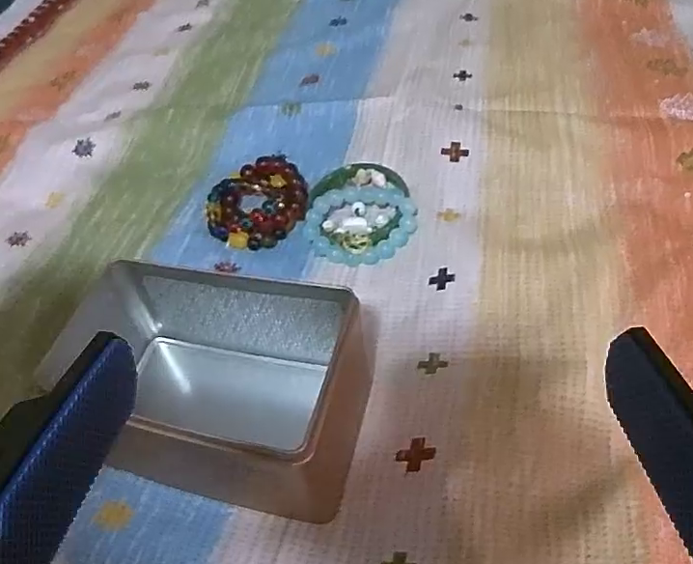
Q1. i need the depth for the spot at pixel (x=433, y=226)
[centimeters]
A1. 38.4

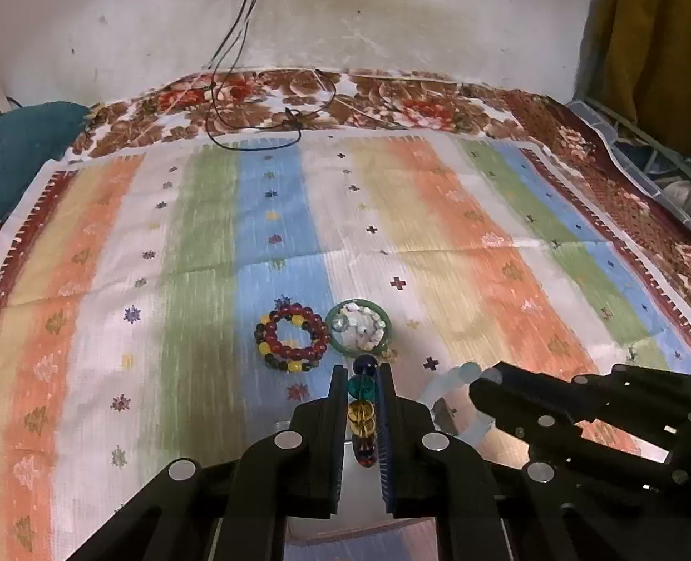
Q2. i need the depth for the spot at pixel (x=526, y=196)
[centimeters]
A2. 64.8

